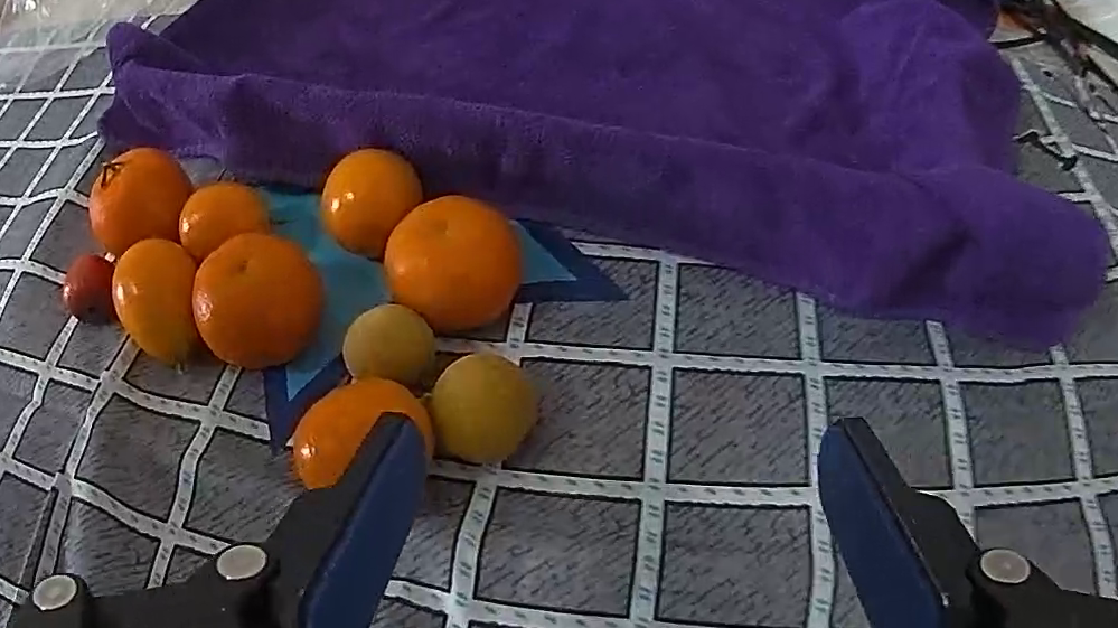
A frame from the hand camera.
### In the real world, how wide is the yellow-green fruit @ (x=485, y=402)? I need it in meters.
About 0.026 metres, judging by the image.

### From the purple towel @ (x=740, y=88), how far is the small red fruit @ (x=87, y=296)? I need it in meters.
Estimated: 0.259 metres.

